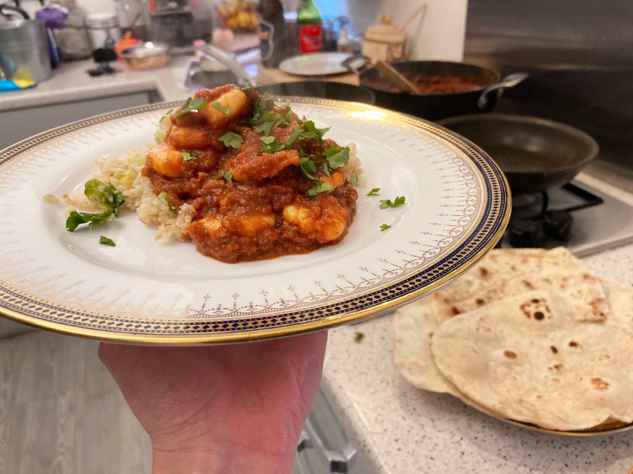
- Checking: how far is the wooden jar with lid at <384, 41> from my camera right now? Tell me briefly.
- Measured from the camera, the wooden jar with lid at <384, 41> is 1.72 metres away.
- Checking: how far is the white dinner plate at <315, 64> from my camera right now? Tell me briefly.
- Measured from the camera, the white dinner plate at <315, 64> is 1.69 metres away.
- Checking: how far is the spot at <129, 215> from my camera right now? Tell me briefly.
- Measured from the camera, the spot at <129, 215> is 0.89 metres away.
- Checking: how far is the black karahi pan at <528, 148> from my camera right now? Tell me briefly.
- Measured from the camera, the black karahi pan at <528, 148> is 1.23 metres away.
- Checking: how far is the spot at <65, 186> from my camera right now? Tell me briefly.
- Measured from the camera, the spot at <65, 186> is 0.90 metres away.
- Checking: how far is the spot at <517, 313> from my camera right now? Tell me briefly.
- Measured from the camera, the spot at <517, 313> is 0.90 metres away.
